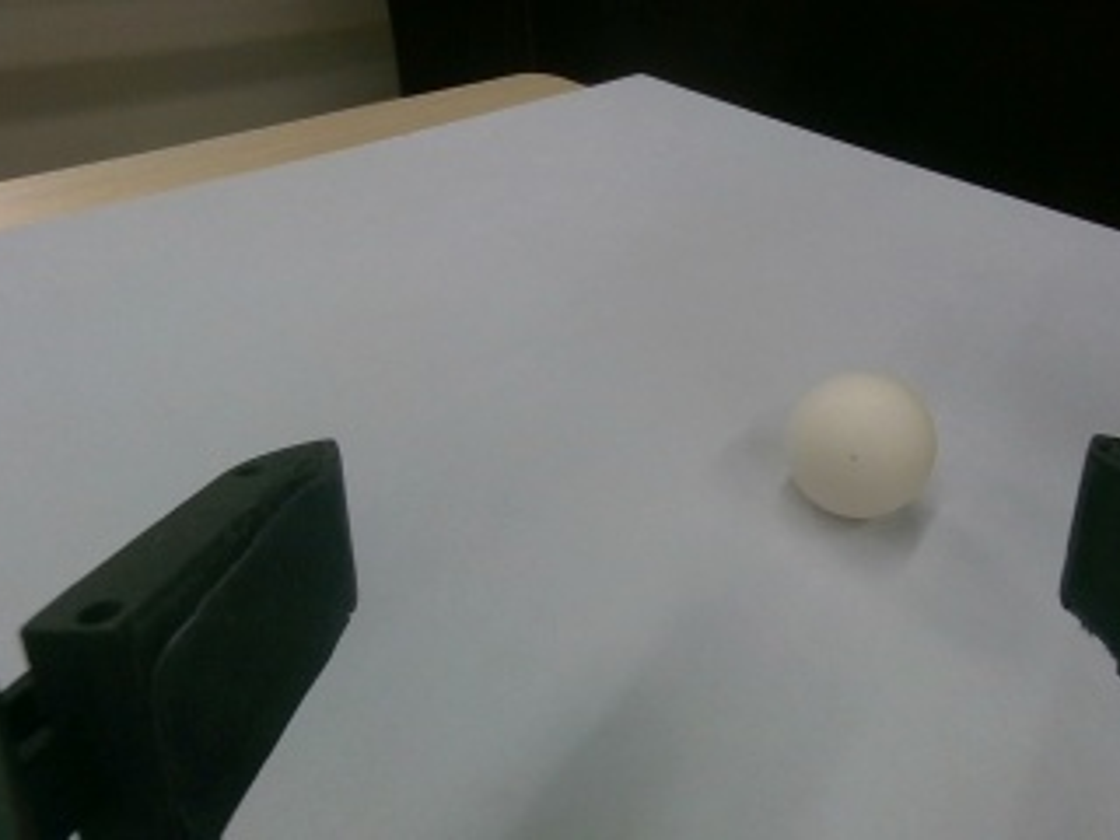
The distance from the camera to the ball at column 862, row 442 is 19.4 centimeters.
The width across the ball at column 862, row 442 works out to 3.9 centimeters.
